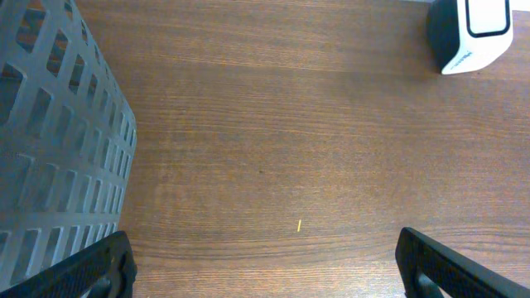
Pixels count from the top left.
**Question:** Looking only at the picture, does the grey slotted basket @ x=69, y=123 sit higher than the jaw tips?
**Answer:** yes

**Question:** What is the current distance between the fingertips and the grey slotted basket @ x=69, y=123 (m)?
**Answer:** 0.174 m

